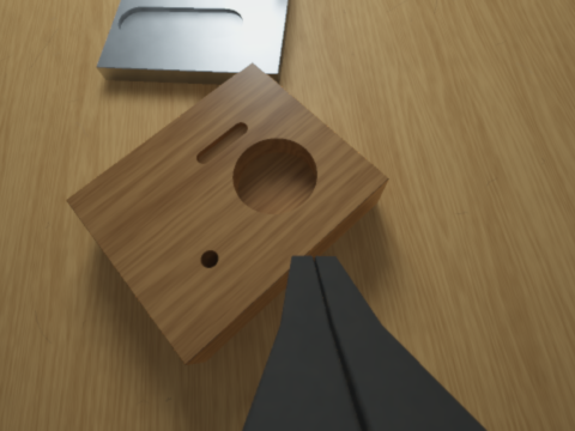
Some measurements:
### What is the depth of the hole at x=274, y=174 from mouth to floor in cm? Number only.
1.8

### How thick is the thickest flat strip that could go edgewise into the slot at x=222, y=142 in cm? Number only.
1.0

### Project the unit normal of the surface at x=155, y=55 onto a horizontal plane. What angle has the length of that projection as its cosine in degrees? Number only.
90

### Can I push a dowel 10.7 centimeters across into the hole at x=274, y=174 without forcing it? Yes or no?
no

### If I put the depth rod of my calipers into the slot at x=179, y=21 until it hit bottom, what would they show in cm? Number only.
0.5

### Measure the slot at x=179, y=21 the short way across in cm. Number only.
3.4

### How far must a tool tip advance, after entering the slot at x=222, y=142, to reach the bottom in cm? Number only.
0.4

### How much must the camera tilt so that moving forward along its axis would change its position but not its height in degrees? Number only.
69

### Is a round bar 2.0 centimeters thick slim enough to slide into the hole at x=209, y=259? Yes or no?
no

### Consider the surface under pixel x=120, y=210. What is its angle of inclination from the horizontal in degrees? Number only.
0

